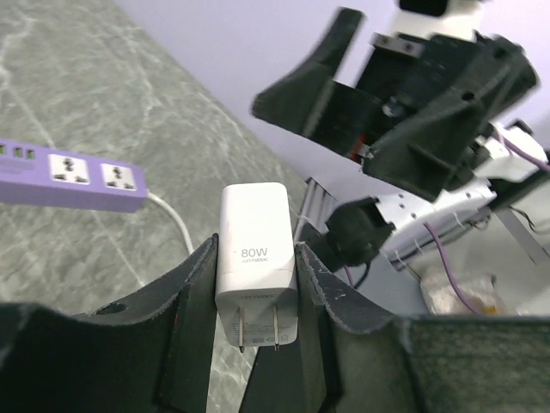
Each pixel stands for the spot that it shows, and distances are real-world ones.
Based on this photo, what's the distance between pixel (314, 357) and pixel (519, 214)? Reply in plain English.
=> As the crow flies, pixel (314, 357) to pixel (519, 214) is 849 mm.
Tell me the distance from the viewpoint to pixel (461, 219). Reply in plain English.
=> Measured from the camera, pixel (461, 219) is 748 mm away.
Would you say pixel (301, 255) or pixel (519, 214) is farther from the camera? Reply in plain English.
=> Of the two, pixel (301, 255) and pixel (519, 214), the farther is pixel (519, 214).
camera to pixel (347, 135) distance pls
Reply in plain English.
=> The z-distance from the camera to pixel (347, 135) is 256 mm.
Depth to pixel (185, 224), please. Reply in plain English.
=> In this image, the depth of pixel (185, 224) is roughly 438 mm.
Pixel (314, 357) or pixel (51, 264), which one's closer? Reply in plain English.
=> In this photo, of pixel (51, 264) and pixel (314, 357), the one closer to the camera is pixel (314, 357).
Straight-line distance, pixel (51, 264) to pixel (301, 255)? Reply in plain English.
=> Going straight from pixel (51, 264) to pixel (301, 255) covers 272 mm.
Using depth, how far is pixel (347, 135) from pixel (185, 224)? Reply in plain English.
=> Between pixel (347, 135) and pixel (185, 224), the distance is 261 mm.
